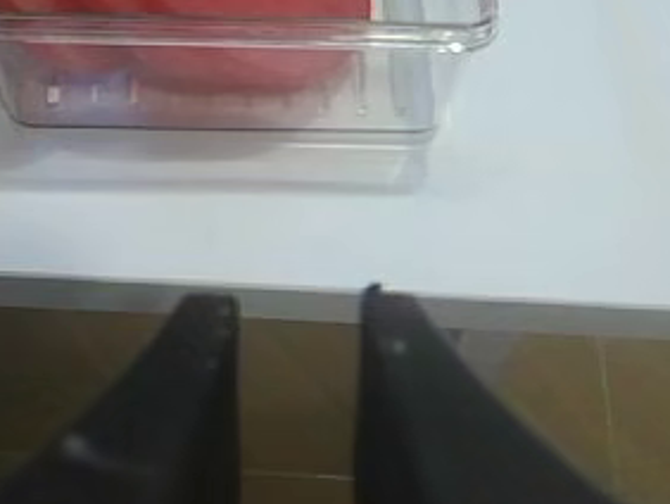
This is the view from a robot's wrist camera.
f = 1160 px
sensor-to-point (48,483) distance (m) = 0.08
estimated depth of point (205,74) (m) = 0.29
range to point (27,398) (m) = 1.09
far object point (661,488) vs point (298,117) = point (661,488)
point (60,272) distance from lens (m) = 0.29
depth at point (93,46) (m) = 0.28
